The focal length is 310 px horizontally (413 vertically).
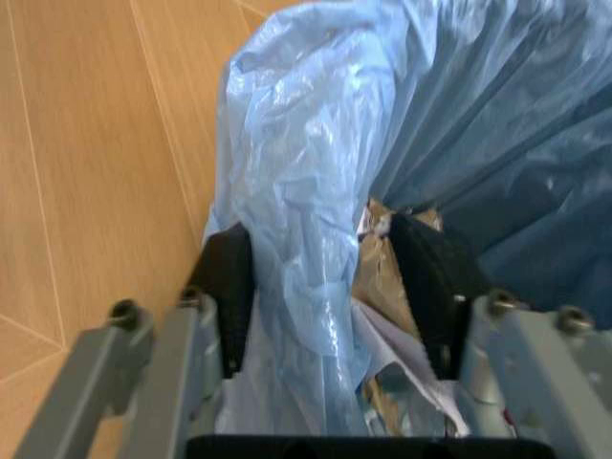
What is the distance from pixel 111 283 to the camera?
1.129 ft

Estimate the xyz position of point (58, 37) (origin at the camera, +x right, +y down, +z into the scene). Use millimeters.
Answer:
(-334, -198, 419)

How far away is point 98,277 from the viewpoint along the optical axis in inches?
13.50

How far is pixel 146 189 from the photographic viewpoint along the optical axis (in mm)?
379

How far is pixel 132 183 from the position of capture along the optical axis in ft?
1.241

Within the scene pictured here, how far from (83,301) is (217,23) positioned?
0.330 m

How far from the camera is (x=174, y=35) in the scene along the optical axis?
440 mm

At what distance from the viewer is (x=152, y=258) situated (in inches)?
14.11

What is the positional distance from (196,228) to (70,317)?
0.146m

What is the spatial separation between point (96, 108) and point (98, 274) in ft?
0.556

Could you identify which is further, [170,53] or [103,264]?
[170,53]

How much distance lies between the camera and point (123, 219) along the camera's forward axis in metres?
0.366

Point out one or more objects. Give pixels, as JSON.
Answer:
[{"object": "blue bag", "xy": [306, 182]}]

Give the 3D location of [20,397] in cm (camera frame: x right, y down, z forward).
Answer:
(-27.1, 11.9, 29.5)

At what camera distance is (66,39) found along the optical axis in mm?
420

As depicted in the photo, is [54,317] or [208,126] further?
[208,126]

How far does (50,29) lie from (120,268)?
286 mm
